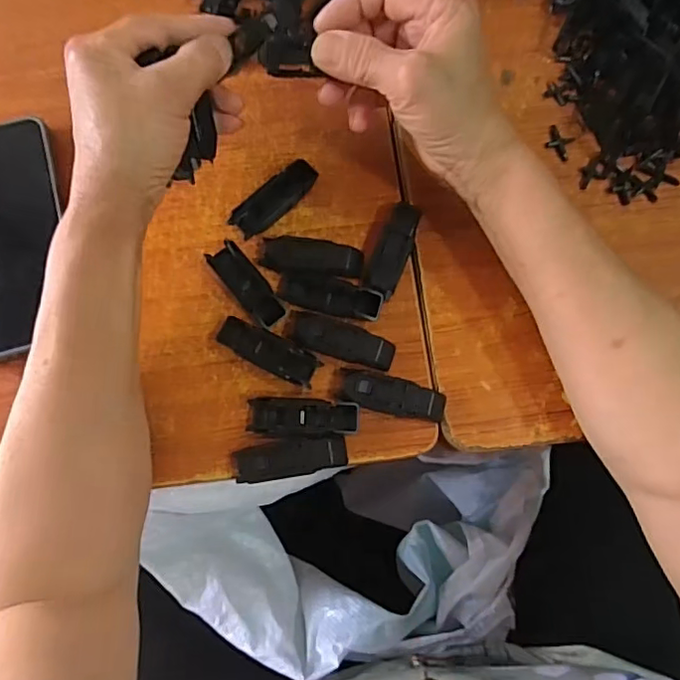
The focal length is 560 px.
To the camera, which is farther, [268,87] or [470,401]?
[268,87]

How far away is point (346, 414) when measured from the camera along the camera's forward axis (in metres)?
0.339

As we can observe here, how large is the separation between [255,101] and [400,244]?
15.7 centimetres

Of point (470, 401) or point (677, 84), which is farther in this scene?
point (677, 84)

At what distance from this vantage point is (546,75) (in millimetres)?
412

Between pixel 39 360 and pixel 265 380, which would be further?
pixel 265 380

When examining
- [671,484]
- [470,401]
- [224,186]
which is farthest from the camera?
[224,186]

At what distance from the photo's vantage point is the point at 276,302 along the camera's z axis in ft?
1.173

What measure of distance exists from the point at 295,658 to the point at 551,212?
346 millimetres

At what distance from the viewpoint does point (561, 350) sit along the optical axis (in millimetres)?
325

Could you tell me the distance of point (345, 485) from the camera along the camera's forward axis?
68.4cm

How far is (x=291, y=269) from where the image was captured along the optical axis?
36.2 cm

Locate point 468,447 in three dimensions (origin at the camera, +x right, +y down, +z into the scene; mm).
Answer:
(80, 67, 345)

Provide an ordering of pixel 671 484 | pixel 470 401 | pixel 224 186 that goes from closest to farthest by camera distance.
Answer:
pixel 671 484 < pixel 470 401 < pixel 224 186

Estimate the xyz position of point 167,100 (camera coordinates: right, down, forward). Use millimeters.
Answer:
(-92, -128, 297)

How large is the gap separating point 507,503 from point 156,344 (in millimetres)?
291

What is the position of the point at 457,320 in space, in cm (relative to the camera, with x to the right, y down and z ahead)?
(7.7, -1.3, 36.5)

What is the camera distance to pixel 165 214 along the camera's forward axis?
385 millimetres

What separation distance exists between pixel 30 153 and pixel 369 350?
0.272 m

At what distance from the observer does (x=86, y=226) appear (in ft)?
0.952

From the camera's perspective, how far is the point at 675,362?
0.294 m

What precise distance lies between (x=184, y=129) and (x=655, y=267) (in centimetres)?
31.4

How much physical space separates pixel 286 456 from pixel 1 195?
264 mm
